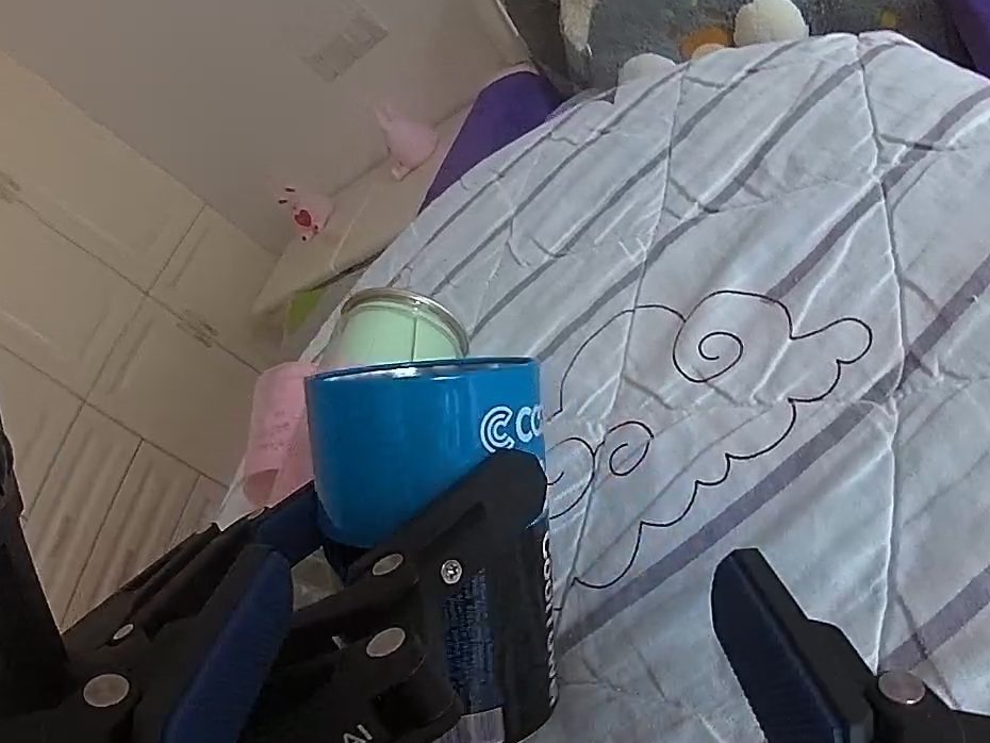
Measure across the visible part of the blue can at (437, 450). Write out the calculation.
Real span ~ 5.7 cm
Endpoints: (313, 462), (541, 441)
Span in the image = sqrt((541 - 313)**2 + (462 - 441)**2) = 229 px
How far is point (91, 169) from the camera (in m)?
1.712
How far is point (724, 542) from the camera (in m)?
0.177
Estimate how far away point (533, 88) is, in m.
0.961
